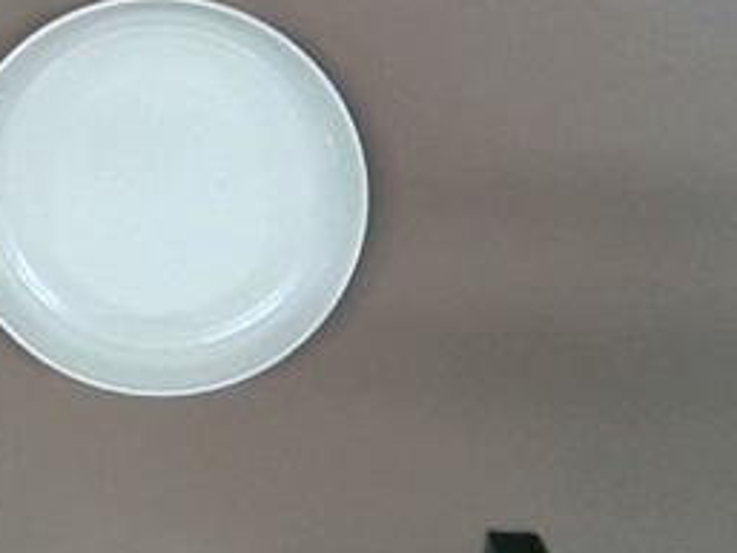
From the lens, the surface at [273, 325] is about 56.1 cm away.
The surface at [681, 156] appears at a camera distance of 57.2 cm.
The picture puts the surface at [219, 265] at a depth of 55.5 cm.
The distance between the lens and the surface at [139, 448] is 58.7 cm.
